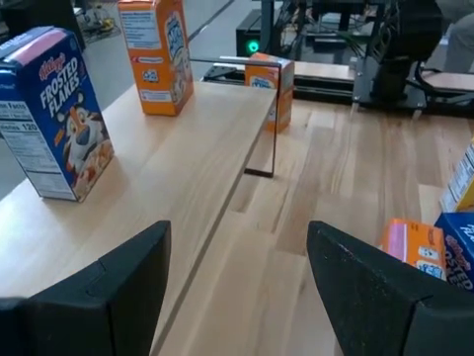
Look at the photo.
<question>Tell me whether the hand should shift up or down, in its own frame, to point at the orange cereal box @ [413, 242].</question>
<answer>Down.</answer>
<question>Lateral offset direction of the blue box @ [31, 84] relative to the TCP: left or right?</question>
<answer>Left.</answer>
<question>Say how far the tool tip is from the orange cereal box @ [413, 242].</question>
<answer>20.1 centimeters.</answer>
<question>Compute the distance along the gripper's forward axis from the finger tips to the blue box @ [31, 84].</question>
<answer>12.3 centimeters.</answer>
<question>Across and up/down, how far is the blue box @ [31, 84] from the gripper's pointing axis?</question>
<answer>Left 13.2 centimeters, up 4.3 centimeters.</answer>
